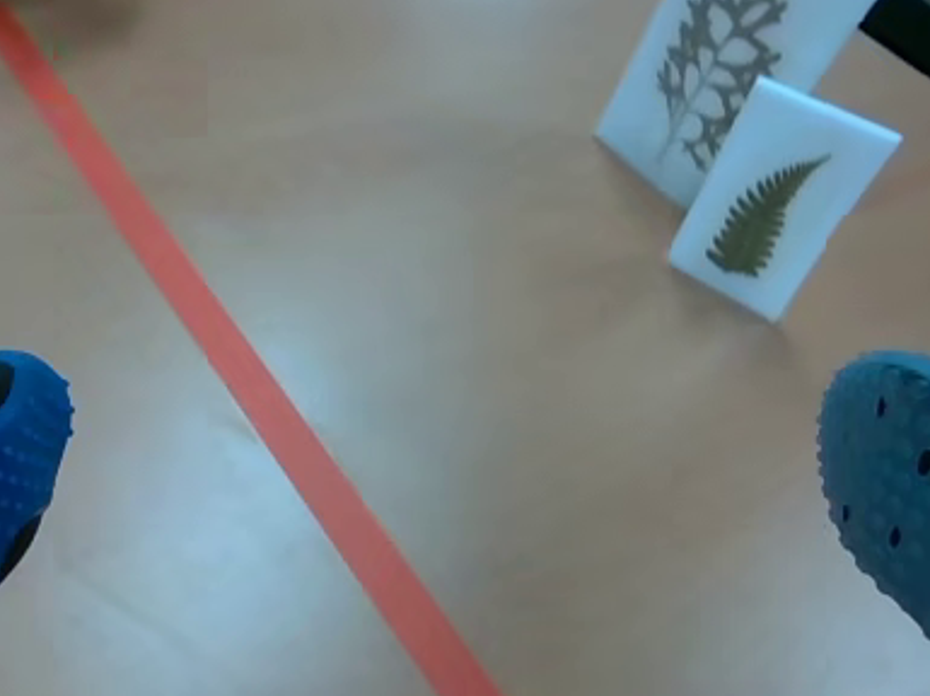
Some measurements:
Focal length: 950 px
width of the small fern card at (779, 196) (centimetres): 6.2
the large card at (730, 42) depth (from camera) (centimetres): 46.6
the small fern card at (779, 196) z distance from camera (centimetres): 44.2
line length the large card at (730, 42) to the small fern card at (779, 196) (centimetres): 8.5
